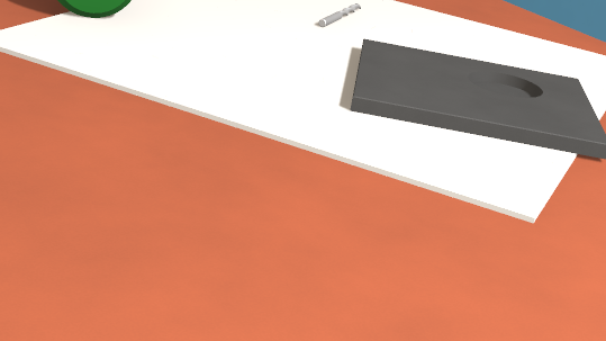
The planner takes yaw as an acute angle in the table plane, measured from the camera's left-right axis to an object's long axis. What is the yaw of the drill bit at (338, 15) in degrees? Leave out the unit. 67
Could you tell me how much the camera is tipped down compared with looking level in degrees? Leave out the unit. 23
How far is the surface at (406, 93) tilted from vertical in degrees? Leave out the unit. 90
